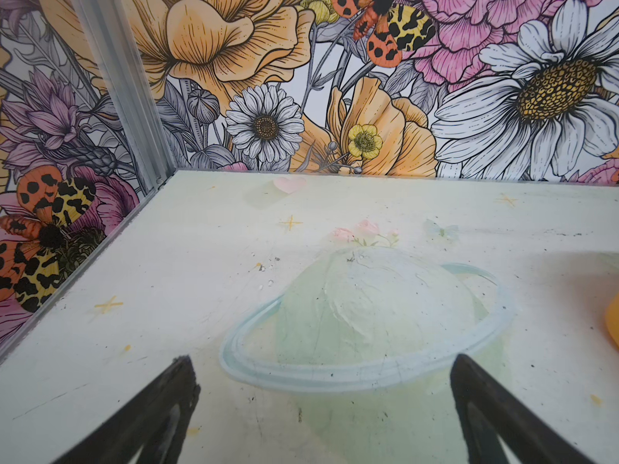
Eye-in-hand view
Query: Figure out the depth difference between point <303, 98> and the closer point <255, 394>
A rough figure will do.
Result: 8 in
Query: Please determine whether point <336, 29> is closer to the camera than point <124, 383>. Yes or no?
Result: no
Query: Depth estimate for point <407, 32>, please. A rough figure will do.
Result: 14 in
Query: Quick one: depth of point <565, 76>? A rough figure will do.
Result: 14 in
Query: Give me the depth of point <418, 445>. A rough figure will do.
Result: 7 in
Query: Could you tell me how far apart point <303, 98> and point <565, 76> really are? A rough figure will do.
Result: 16 in
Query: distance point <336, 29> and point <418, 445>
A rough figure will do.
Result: 17 in
